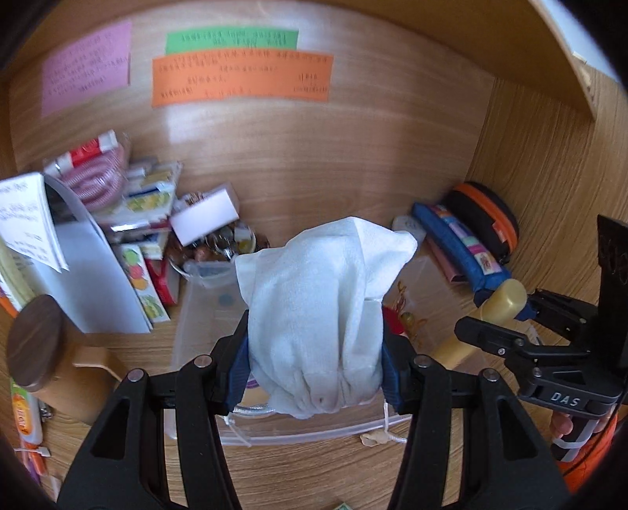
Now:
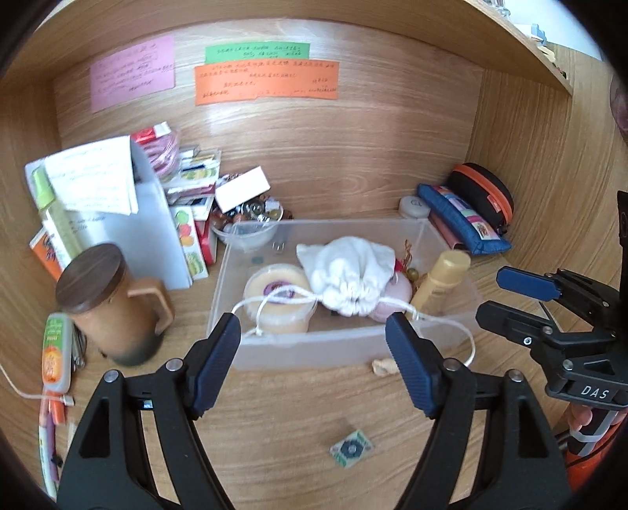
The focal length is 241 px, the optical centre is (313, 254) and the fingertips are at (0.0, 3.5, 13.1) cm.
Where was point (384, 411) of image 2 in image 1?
[372, 481]
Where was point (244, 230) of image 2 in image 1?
[205, 271]
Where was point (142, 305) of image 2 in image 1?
[93, 371]
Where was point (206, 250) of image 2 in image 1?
[164, 292]
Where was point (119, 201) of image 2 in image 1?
[46, 253]
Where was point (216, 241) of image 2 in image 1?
[178, 277]
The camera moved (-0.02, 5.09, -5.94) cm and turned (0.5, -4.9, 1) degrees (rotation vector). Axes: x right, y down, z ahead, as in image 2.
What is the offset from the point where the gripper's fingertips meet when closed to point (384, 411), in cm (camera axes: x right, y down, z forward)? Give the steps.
In image 1: (372, 481)
Lens distortion: too large to triangulate
Estimated depth ~ 18.8 cm
Right of the camera ~ 6.8 cm
Down from the camera ~ 15.1 cm
From the fingertips = (right, down, depth) - fingertips = (6.8, 15.1, 18.8) - (0.0, 3.5, 13.1) = (6.8, 11.6, 5.7) cm
Between the fingers? no
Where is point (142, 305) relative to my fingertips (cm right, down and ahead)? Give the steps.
In image 1: (93, 371)
Lens distortion: too large to triangulate
Estimated depth ~ 19.3 cm
Right of the camera ~ -17.1 cm
Down from the camera ~ 5.1 cm
From the fingertips = (right, down, depth) - fingertips = (-17.1, 5.1, 19.3) - (0.0, 3.5, 13.1) = (-17.1, 1.6, 6.2) cm
Between the fingers? no
